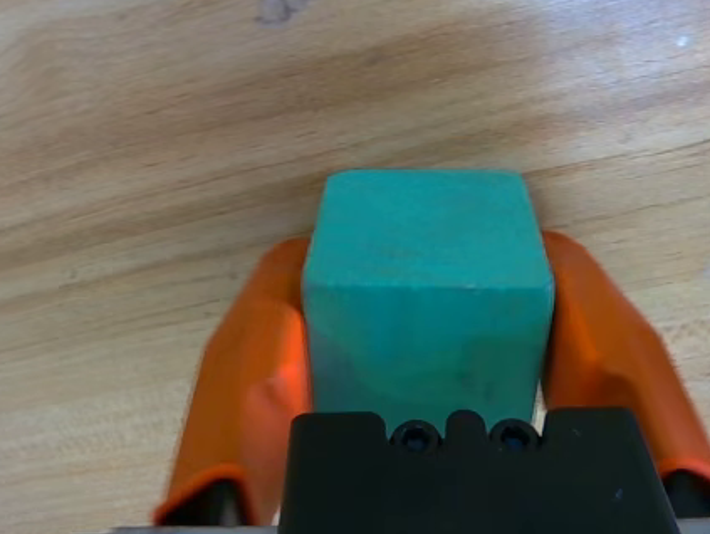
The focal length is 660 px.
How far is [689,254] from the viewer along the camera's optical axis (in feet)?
0.475

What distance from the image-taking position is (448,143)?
0.134m

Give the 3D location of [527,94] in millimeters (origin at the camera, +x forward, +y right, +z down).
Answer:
(127, 34, -34)

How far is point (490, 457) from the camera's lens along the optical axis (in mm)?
76

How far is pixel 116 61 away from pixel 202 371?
6.6cm

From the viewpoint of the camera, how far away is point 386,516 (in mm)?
70

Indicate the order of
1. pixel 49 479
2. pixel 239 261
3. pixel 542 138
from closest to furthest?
pixel 542 138, pixel 239 261, pixel 49 479

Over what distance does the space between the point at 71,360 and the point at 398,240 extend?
108 mm

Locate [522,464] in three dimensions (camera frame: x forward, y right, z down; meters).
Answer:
(0.075, 0.019, 0.022)

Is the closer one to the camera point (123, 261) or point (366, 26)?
point (366, 26)

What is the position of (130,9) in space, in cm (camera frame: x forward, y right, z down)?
(12.3, -4.3, -4.9)

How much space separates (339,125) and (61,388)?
0.112 m

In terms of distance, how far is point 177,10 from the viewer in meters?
0.123

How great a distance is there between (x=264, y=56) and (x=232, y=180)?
29 mm

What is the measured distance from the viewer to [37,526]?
8.86 inches

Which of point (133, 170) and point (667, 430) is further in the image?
point (133, 170)

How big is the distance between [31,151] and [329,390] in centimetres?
8.4

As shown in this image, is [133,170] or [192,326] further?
[192,326]

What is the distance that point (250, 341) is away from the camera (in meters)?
0.108

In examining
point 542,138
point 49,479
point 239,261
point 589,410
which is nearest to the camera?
point 589,410

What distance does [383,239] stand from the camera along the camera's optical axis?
0.116 meters

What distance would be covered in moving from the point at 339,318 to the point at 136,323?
0.078 meters

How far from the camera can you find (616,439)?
0.078m
